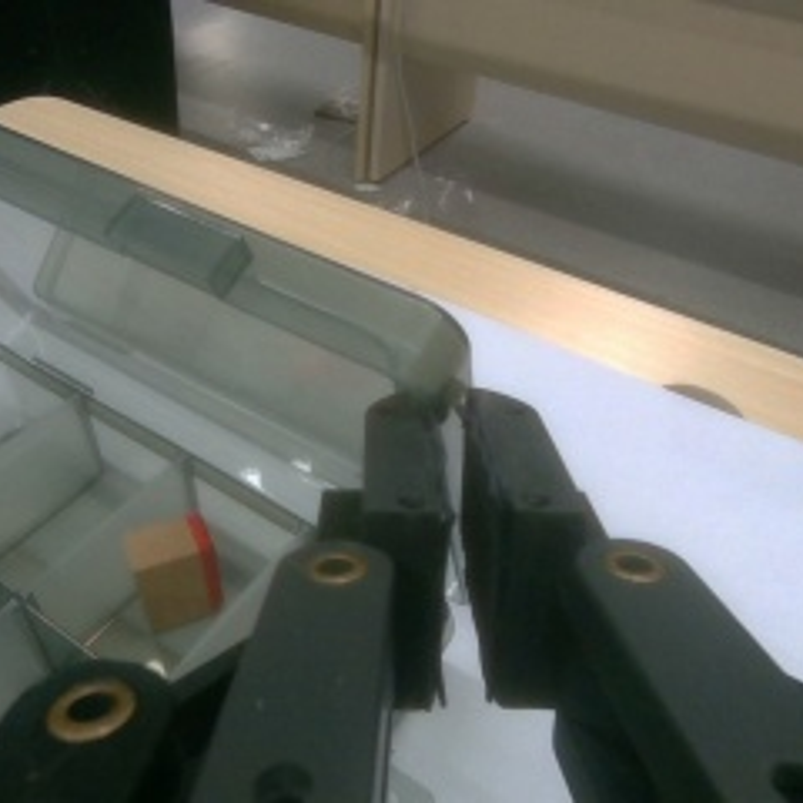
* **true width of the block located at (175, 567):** 2.3 centimetres
